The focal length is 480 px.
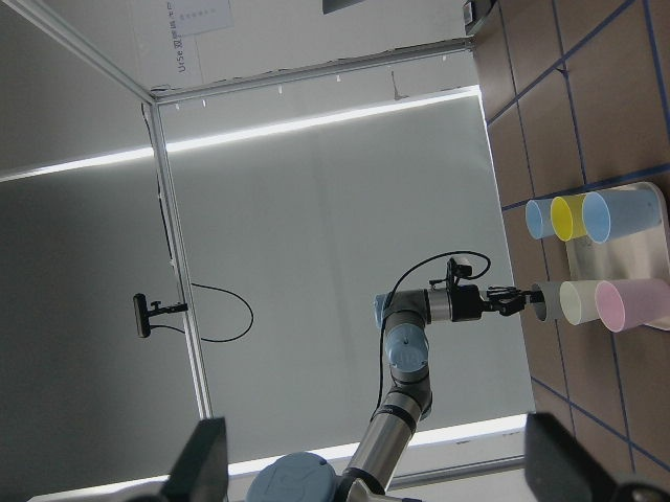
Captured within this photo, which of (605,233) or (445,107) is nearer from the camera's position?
(605,233)

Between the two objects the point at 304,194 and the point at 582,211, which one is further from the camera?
the point at 304,194

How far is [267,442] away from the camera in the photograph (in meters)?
2.405

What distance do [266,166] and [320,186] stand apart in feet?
0.943

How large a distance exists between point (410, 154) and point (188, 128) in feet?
3.639

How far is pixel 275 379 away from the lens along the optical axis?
7.869ft

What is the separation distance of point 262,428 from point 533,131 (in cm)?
194.9

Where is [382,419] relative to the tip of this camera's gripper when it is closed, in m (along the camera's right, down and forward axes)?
(0.060, 0.234, 0.667)

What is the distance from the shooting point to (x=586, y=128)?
846 millimetres

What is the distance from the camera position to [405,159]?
93.62 inches

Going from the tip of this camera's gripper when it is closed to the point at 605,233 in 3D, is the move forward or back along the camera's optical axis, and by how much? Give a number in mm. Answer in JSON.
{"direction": "forward", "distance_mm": 531}

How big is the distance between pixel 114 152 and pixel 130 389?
117.3cm

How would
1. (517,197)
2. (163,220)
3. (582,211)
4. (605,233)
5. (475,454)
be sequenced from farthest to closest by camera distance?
1. (475,454)
2. (163,220)
3. (517,197)
4. (582,211)
5. (605,233)

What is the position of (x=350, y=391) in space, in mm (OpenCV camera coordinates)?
(44, 711, 2387)

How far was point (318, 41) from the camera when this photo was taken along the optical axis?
2422 mm

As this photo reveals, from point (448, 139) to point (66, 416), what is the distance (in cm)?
233.7

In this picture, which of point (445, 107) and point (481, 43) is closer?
point (481, 43)

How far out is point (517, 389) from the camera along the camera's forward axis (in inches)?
93.27

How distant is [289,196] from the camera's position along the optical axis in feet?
7.848

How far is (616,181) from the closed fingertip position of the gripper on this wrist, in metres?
0.784

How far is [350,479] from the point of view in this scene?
0.576 metres

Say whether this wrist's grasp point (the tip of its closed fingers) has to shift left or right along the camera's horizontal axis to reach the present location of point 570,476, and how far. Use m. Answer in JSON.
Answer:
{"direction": "right", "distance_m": 0.045}

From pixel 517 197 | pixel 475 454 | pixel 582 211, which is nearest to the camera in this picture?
pixel 582 211

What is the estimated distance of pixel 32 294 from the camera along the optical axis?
239.6 centimetres

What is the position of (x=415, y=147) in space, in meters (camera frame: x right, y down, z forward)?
(0.363, -0.490, 2.376)

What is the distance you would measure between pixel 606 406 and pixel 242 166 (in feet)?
6.244

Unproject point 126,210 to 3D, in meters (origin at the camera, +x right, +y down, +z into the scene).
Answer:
(-1.057, -0.182, 2.378)
